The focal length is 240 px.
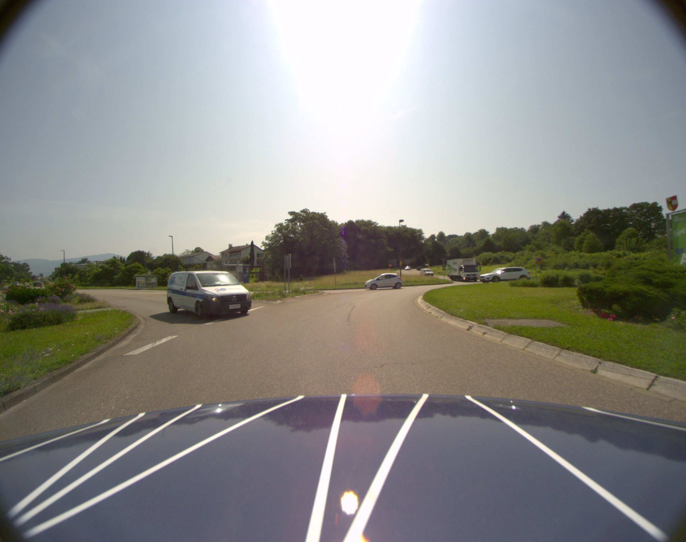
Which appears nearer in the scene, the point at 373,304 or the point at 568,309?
the point at 568,309

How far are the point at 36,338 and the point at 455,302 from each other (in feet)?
44.8

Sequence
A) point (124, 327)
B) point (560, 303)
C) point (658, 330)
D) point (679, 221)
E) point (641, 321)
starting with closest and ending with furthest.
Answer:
point (658, 330) < point (641, 321) < point (124, 327) < point (560, 303) < point (679, 221)

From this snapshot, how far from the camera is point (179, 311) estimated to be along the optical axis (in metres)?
10.5

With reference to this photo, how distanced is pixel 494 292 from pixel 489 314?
731 cm

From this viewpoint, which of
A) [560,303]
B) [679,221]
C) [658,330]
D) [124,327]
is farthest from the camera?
[679,221]

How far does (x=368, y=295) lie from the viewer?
698 inches

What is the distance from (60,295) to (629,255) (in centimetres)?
7626

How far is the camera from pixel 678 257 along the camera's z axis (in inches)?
387

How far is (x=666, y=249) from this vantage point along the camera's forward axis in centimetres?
1021

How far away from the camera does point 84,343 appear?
19.9 feet

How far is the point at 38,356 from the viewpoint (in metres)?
5.27

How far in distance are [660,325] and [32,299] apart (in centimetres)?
2522

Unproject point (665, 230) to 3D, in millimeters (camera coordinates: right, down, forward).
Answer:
(13798, -1744, 10242)

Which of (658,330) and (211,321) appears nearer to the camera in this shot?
(658,330)

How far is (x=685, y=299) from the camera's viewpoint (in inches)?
198

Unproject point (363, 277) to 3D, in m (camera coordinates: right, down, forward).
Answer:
(4.78, 1.37, 56.11)

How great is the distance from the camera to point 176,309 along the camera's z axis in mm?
10395

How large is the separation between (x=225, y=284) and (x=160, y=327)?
10.1ft

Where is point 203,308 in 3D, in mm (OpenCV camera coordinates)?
(-4966, 1346, 8612)

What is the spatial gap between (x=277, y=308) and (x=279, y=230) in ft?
204

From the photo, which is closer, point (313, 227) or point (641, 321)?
point (641, 321)

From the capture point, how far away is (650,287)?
5.81 metres
